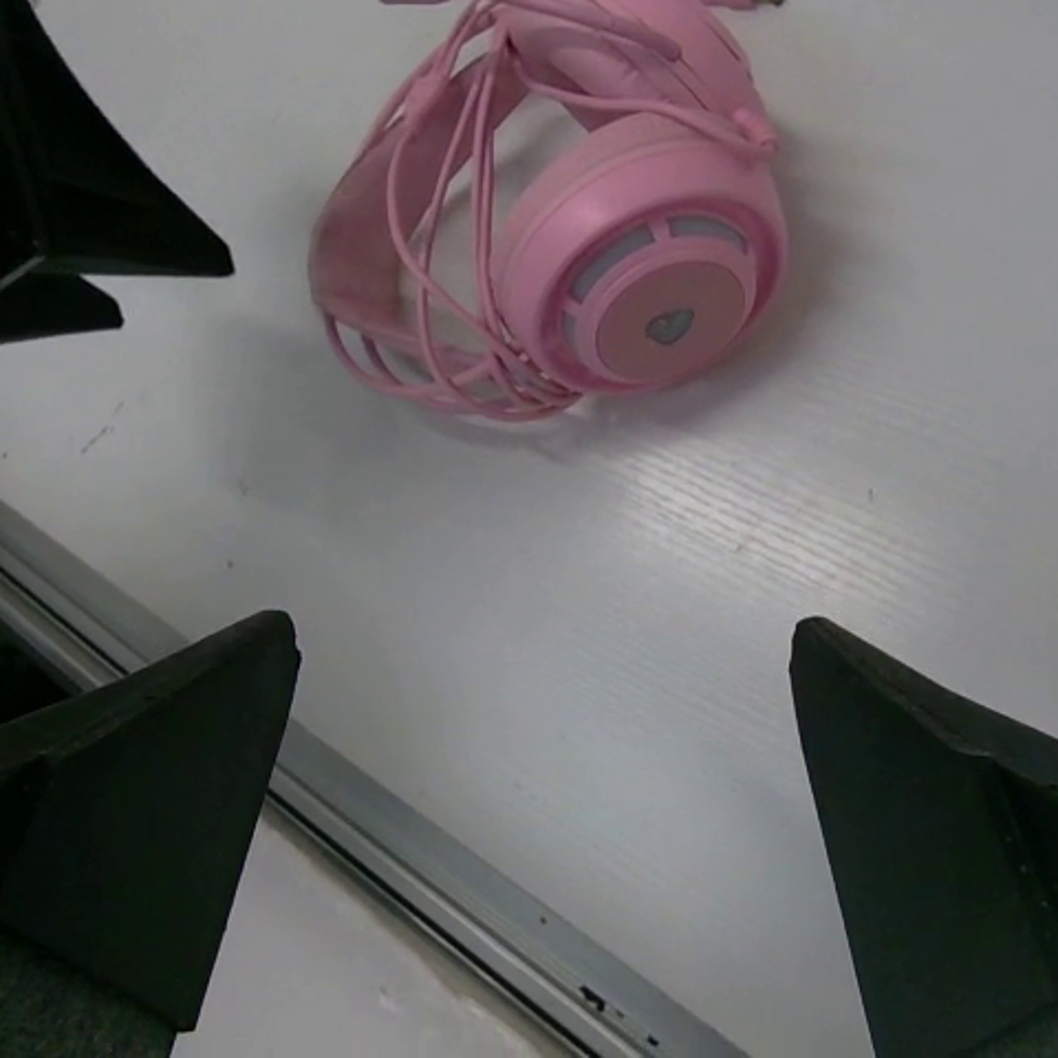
Operator: Find the depth of the earcup at (638, 254). (Unit: inches) Answer in JSON.
Robot: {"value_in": 10.7}
Operator: Determine the physical width of the earcup at (638, 254). (Unit: inches) Answer in JSON.
Robot: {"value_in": 3.5}
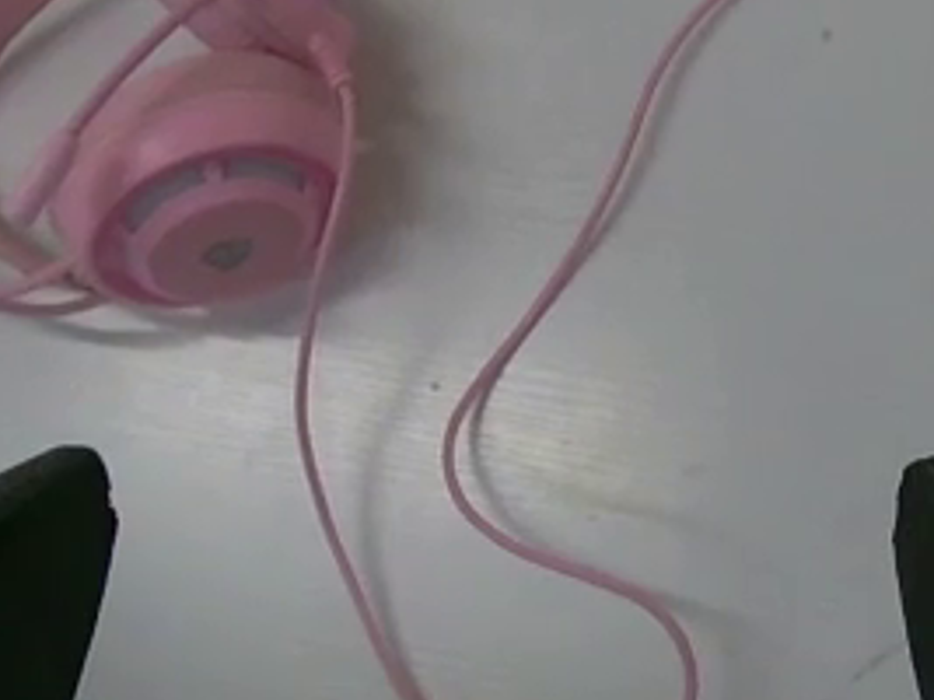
Operator: Find the depth of the earcup at (194, 194). (Unit: inches) Answer in JSON.
Robot: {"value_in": 17.5}
